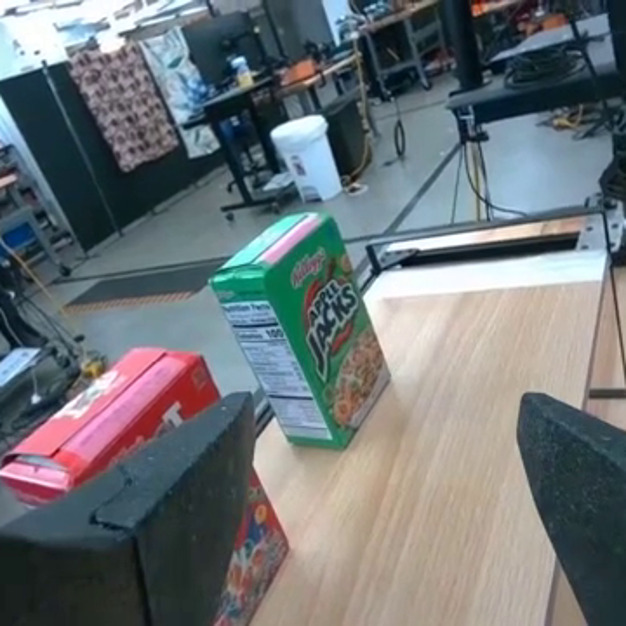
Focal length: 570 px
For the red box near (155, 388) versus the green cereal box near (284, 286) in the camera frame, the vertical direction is down.
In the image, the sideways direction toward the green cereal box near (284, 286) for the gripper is left.
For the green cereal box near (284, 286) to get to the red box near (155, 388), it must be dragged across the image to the left.
